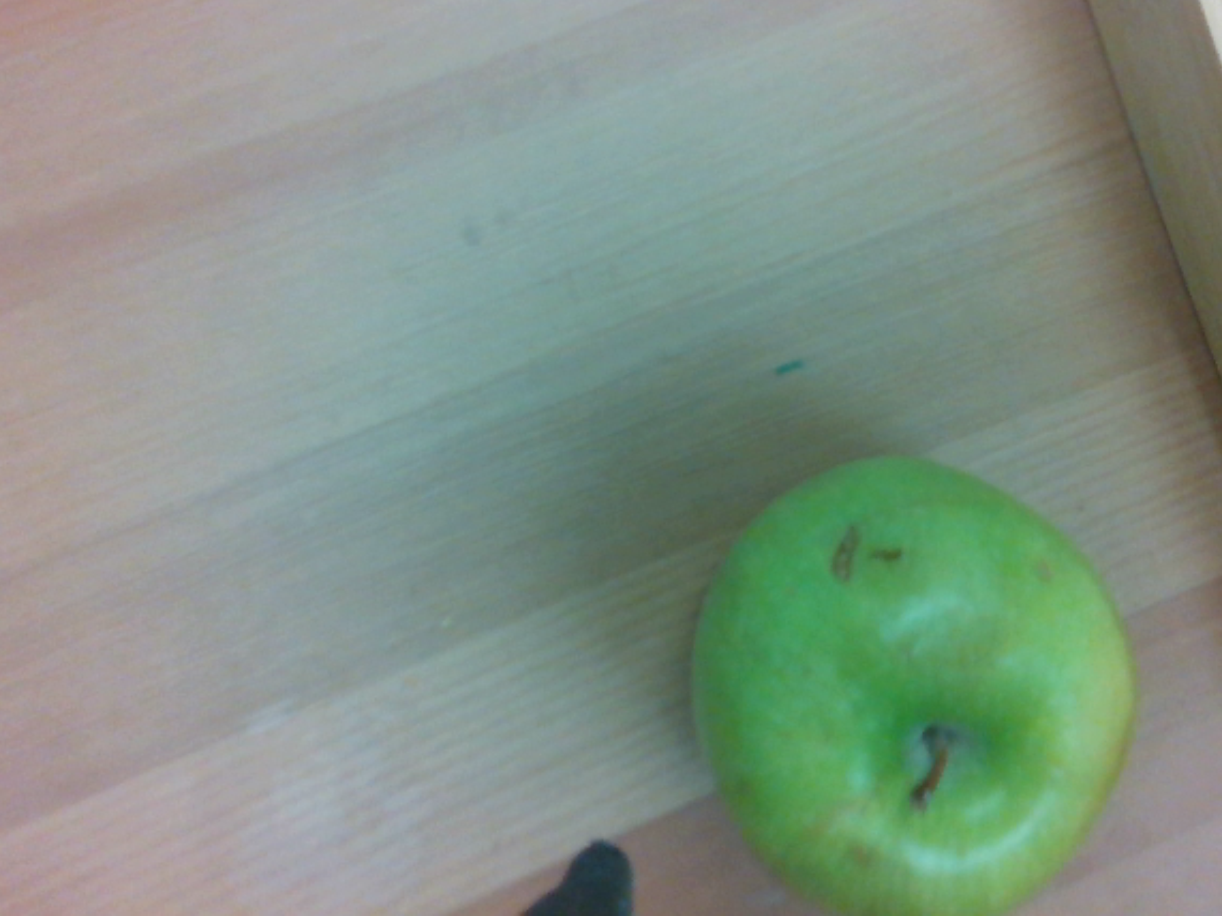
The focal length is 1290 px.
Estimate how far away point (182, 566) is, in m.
0.215
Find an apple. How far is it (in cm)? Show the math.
Pixel: (914, 683)
Edge pixels: (718, 575), (1097, 816)
Span in the image = sqrt((1097 - 718)^2 + (816 - 575)^2) = 449 px
Physical span: about 6.1 cm
Depth = focal length * physical span / span in the image = 1290 * 6.1 / 449 = 17.5 cm
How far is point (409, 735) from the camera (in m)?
0.217
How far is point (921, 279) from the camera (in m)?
0.233
